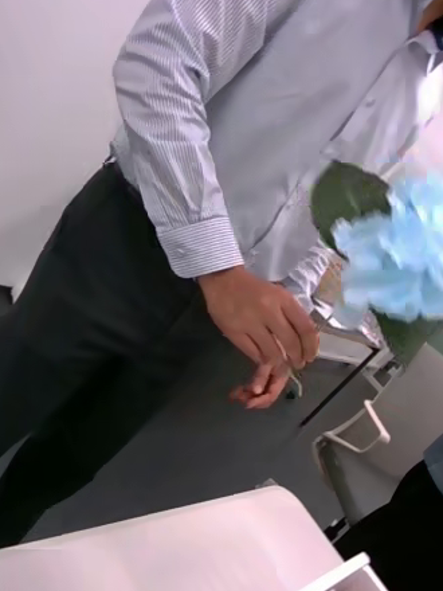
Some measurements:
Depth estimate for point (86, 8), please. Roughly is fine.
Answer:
I'd say 1.5 meters.
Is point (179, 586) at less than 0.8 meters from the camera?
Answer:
Yes.
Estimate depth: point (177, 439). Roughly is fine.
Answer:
It's roughly 2.3 meters from the lens.
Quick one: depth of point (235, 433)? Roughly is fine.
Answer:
About 2.6 meters.
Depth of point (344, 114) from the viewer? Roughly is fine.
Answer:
0.6 meters from the camera.
